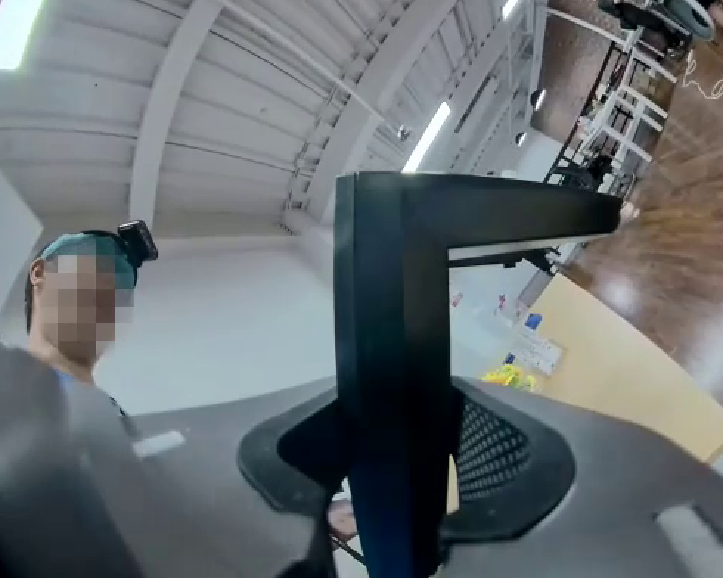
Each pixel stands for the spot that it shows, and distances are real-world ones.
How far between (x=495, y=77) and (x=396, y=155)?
2.643 meters

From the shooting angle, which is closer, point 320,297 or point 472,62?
point 320,297

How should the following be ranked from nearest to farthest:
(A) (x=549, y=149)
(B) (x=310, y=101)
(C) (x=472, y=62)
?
(B) (x=310, y=101) → (C) (x=472, y=62) → (A) (x=549, y=149)

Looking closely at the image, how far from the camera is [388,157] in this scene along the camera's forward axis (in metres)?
2.768

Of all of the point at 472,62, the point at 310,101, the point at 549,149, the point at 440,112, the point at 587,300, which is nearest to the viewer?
the point at 587,300

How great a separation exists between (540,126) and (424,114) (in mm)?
3738

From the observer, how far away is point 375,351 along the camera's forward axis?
7.7 centimetres

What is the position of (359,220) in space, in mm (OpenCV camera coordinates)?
(-1, -23, 74)

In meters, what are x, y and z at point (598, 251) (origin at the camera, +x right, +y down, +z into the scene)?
(2.537, -0.353, 1.548)

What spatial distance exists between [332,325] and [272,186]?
1.406 meters

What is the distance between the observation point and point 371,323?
77mm

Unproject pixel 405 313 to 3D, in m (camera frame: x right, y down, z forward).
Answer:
(0.015, 0.009, 0.076)

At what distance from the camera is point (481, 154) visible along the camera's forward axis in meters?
4.278

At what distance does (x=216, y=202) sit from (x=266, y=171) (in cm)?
49.6

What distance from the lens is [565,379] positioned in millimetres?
366

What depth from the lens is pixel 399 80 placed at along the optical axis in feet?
5.004

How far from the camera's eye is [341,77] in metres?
1.520

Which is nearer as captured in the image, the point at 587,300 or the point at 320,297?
the point at 587,300

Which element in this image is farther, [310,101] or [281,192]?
[281,192]

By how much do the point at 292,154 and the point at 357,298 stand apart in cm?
223.2

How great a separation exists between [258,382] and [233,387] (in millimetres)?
110

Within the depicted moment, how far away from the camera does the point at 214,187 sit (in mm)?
1557

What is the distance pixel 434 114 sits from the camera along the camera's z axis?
1927mm
